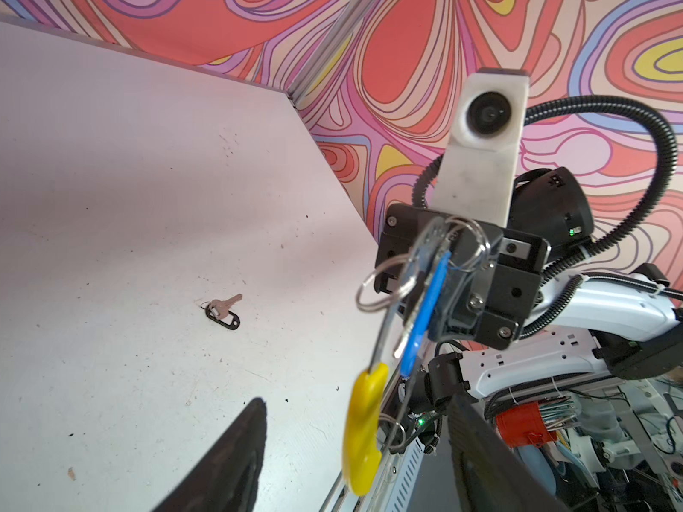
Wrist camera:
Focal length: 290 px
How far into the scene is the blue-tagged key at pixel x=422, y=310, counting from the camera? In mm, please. 103
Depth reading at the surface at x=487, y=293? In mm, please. 163
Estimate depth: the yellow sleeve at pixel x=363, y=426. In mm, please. 88
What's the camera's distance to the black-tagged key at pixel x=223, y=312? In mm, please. 405
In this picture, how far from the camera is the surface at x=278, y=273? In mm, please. 507
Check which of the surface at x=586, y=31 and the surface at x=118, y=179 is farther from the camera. surface at x=586, y=31
